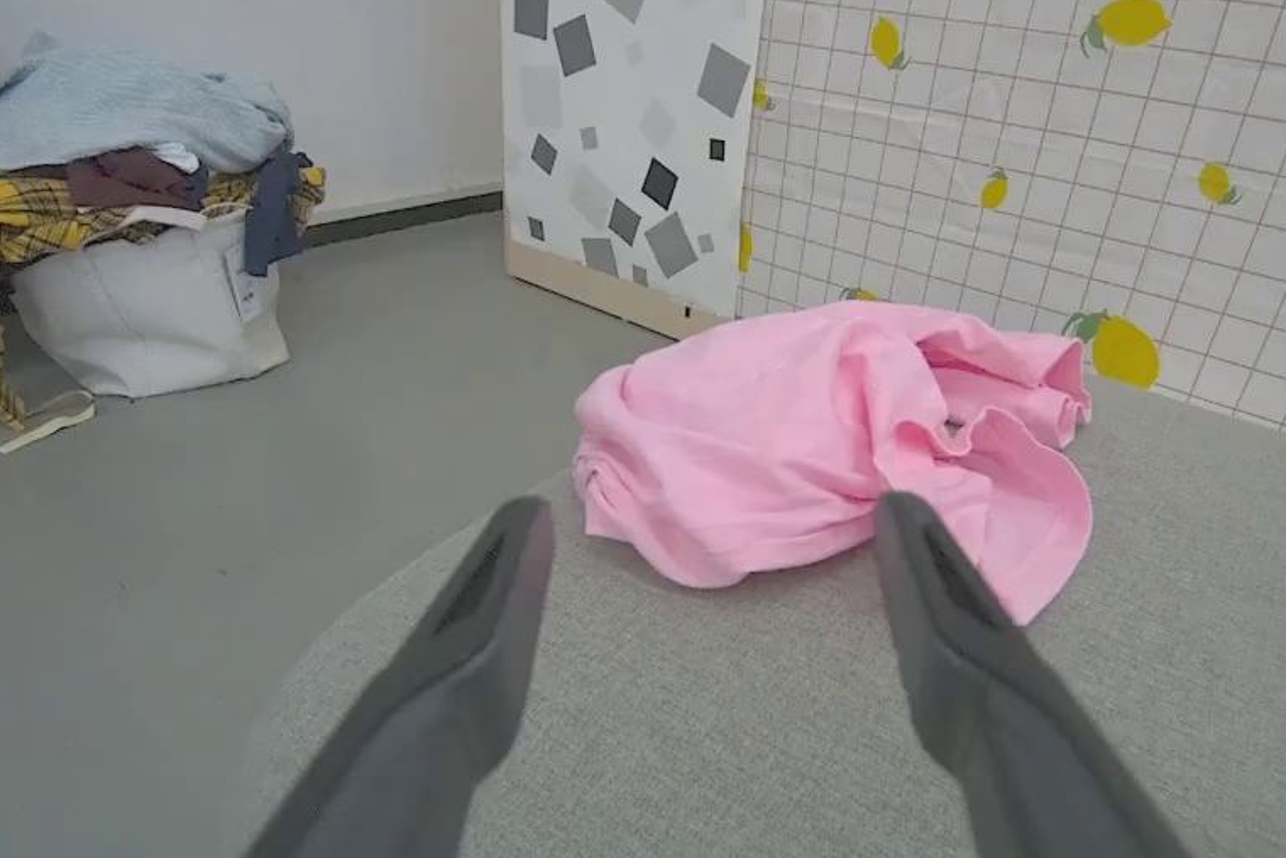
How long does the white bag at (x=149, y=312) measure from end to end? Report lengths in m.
Roughly 0.327 metres at its longest.
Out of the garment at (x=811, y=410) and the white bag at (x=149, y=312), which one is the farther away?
Looks like the white bag.
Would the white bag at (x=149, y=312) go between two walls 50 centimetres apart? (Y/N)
Y
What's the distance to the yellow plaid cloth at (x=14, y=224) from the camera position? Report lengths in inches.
About 38.1 inches from the camera.
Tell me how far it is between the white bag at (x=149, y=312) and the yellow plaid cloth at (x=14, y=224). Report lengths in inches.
Estimated: 7.2 inches.
